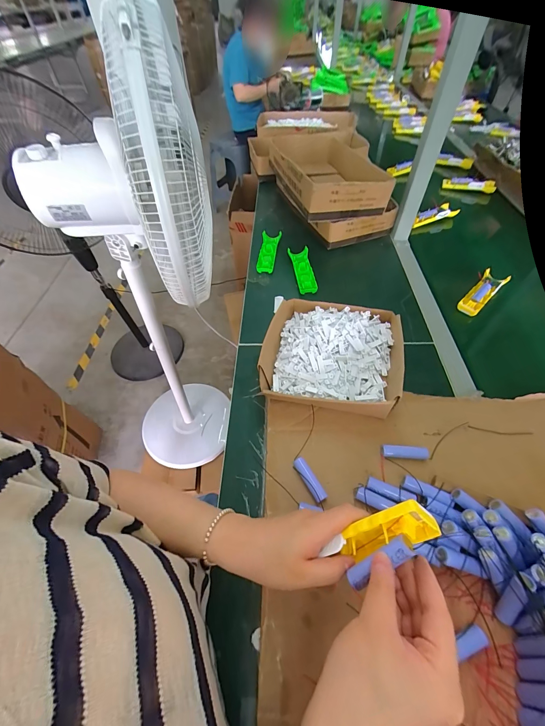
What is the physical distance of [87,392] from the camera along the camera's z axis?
4.491 feet

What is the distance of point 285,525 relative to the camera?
0.299 meters

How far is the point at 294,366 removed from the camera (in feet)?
1.721

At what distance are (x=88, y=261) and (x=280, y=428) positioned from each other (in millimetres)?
955

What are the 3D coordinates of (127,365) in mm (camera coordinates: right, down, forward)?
(-713, 11, 1439)

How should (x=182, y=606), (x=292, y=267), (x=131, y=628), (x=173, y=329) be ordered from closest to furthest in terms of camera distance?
(x=131, y=628)
(x=182, y=606)
(x=292, y=267)
(x=173, y=329)

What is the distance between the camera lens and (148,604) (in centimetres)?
21.4

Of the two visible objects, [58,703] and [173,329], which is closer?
[58,703]

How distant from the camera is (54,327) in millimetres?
1617

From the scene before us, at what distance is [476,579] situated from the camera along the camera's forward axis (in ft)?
1.153

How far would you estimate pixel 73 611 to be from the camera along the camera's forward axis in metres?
0.179

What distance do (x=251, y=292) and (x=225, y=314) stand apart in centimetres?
90.2

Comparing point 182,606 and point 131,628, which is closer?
point 131,628

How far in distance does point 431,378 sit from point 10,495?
0.581 meters

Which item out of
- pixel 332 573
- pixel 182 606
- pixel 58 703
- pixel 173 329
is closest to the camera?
pixel 58 703

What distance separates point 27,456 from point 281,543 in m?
0.232

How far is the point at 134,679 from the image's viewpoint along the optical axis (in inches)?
7.08

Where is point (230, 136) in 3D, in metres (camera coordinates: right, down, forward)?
(-0.285, -1.526, 1.970)

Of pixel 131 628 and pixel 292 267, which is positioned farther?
pixel 292 267

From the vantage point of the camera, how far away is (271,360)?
52.5 cm

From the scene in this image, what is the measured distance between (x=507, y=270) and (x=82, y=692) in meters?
2.226

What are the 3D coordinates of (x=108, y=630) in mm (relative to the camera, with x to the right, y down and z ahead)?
(-103, 169, 184)

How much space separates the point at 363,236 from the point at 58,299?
1714mm
